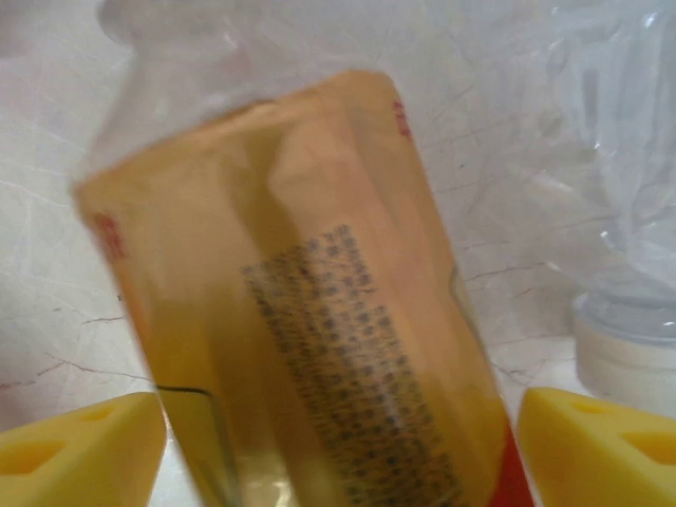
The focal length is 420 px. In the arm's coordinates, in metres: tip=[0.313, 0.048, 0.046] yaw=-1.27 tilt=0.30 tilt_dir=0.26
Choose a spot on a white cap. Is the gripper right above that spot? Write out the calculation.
White cap: pixel (623, 349)
Going straight down, the gripper lands at: (337, 352)
Offset right in the picture: about 0.066 m
Offset up in the picture: about 0.012 m
Picture right, in the arm's axes = (cos(yaw), sin(yaw)) = (cos(-1.27), sin(-1.27)) = (0.296, -0.955)
Picture up, in the arm's axes = (-sin(yaw), cos(yaw)) = (0.955, 0.296)
Move = offset right * picture right + offset up * picture up = 0.066 * (0.296, -0.955) + 0.012 * (0.955, 0.296) = (0.031, -0.059) m
New position = tip + move = (0.313, 0.048) + (0.031, -0.059) = (0.344, -0.011) m
Distance to move = sqrt(0.031^2 + (-0.059)^2) = 0.067 m
Lined up (within 0.02 m)? 0.067 >= 0.02, so no
